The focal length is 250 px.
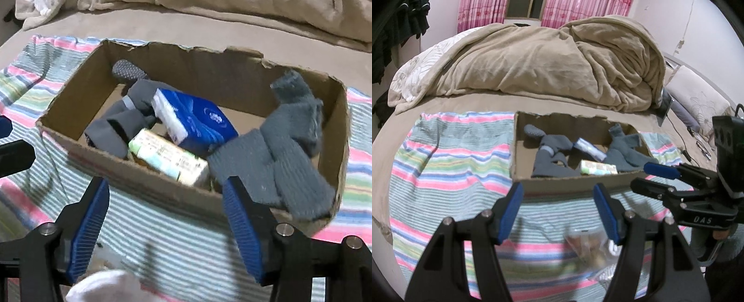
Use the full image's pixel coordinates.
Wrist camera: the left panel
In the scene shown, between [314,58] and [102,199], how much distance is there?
35.0cm

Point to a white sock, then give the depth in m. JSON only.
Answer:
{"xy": [121, 299], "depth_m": 0.138}

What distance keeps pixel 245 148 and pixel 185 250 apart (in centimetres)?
9.4

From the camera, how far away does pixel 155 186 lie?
18.7 cm

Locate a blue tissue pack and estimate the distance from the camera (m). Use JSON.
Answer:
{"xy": [194, 120], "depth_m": 0.195}

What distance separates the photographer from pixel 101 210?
10.6 centimetres

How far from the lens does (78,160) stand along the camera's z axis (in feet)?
0.82

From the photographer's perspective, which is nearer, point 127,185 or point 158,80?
point 127,185

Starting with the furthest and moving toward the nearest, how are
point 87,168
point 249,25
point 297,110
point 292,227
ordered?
point 249,25, point 87,168, point 297,110, point 292,227

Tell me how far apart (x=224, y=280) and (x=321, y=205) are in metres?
0.10

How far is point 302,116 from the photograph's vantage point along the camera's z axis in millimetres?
162

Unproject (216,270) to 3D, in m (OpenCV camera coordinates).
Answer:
(0.025, 0.096, 0.181)

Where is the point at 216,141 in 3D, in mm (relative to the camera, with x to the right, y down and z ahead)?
(25, -8, 202)

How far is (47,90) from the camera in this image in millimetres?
336

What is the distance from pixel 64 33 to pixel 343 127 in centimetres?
56.2

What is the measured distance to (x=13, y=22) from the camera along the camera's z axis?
1300mm

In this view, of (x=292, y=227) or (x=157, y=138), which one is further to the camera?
(x=157, y=138)

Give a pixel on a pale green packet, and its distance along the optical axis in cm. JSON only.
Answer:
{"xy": [170, 158], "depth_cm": 18.3}

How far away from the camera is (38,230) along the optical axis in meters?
0.07

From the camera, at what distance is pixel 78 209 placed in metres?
0.09
